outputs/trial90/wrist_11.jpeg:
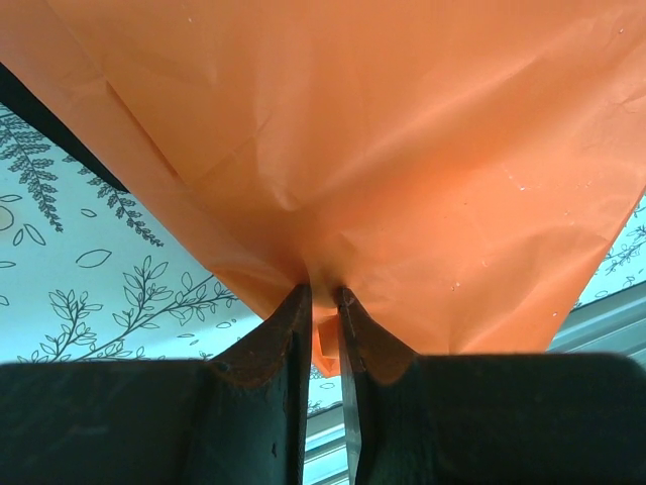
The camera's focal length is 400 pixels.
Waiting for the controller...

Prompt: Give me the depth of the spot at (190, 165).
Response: 11.3 cm

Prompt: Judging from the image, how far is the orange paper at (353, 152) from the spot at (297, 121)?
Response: 2.0 cm

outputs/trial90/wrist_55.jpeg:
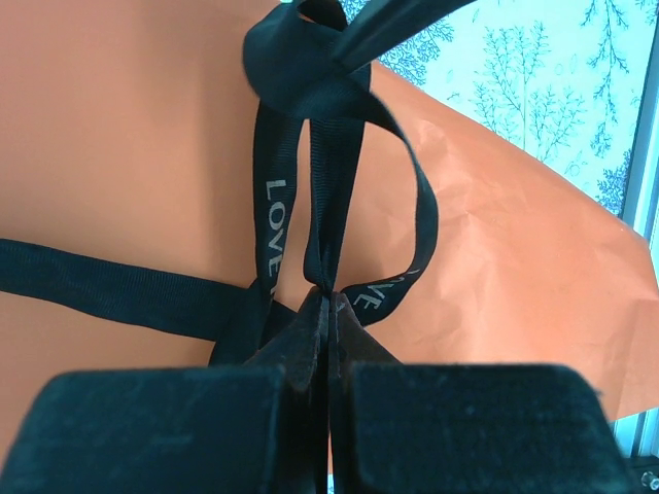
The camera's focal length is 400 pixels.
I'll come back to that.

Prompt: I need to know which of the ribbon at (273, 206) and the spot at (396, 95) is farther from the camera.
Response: the spot at (396, 95)

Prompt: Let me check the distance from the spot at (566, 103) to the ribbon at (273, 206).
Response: 20.3 cm

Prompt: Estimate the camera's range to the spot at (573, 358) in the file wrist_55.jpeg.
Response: 22.0 cm

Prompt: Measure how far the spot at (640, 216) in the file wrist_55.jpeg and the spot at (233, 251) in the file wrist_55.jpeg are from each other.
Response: 27.8 cm

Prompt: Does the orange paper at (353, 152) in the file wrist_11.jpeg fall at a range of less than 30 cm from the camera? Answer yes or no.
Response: yes

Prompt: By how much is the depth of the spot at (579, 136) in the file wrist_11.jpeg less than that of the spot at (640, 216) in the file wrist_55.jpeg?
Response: 13.5 cm

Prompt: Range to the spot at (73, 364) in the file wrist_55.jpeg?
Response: 15.8 cm

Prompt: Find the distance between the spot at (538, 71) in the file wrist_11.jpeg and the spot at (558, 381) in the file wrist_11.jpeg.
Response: 12.5 cm

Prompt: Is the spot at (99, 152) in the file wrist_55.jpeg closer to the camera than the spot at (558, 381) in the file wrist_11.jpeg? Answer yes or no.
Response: no

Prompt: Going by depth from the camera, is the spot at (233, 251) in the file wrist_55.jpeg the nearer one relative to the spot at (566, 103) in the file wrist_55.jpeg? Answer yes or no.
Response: yes

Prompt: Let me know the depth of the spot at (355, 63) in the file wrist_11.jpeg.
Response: 11.3 cm

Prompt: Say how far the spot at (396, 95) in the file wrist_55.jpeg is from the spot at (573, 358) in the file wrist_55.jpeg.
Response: 17.1 cm

